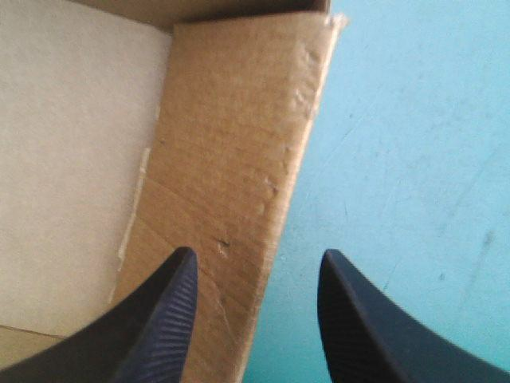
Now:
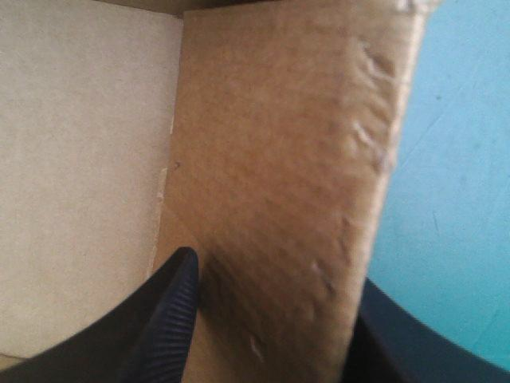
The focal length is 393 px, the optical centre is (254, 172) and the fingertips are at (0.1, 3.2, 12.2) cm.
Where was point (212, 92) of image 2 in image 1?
[197, 83]
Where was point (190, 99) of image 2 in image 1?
[177, 90]
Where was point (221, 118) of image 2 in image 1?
[204, 100]
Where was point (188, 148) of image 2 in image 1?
[173, 127]
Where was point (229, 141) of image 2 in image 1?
[210, 115]
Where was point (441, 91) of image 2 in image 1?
[353, 112]
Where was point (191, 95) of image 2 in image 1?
[178, 87]
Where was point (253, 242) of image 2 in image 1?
[225, 179]
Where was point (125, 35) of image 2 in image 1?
[114, 39]
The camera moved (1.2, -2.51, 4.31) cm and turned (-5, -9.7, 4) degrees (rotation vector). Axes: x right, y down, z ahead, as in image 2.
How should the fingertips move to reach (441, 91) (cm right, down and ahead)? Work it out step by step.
Match in image 1: (353, 112)
Lens distortion: small
With the camera's turn undone = (353, 112) rotated by (5, 9.7, -4) degrees = (424, 62)
Parallax in y = 62 - 91 = -29 px
Pixels from centre = 62 - 172 = -110 px
Depth = (focal length · move down - pixels from centre · move ahead) / parallax = (393 · (-2.51) - (-110) · 4.31) / (-29) = (-986.43 - (-474.1)) / (-29) = -512.33 / (-29) = 17.7 cm
Right of the camera = (x - centre x) · depth / focal length = (441 - 254) · 17.7 / 393 = 8.4 cm
Down from the camera = (y - centre y) · depth / focal length = (91 - 172) · 17.7 / 393 = -3.6 cm
From the fingertips = (right, down, depth) - fingertips = (8.4, -3.6, 17.7) - (0.1, 3.2, 12.2) = (8.3, -6.8, 5.5) cm
Would the fingertips close on that exact spot? no
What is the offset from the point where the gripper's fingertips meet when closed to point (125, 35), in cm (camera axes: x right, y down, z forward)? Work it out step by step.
Match in image 1: (114, 39)
Lens distortion: small
With the camera's turn undone = (114, 39) rotated by (5, 9.7, -4) degrees = (172, 15)
Parallax in x = 172 - 125 = 47 px
Pixels from centre = 172 - 254 = -82 px
Depth = (focal length · move right - pixels from centre · move ahead) / parallax = (393 · 1.2 - (-82) · 4.31) / 47 = (471.6 - (-353.42)) / 47 = 825.02 / 47 = 17.6 cm
Right of the camera = (x - centre x) · depth / focal length = (125 - 254) · 17.6 / 393 = -5.8 cm
Down from the camera = (y - centre y) · depth / focal length = (35 - 172) · 17.6 / 393 = -6.1 cm
From the fingertips = (right, down, depth) - fingertips = (-5.8, -6.1, 17.6) - (0.1, 3.2, 12.2) = (-5.9, -9.3, 5.4) cm
Would the fingertips close on that exact spot? no
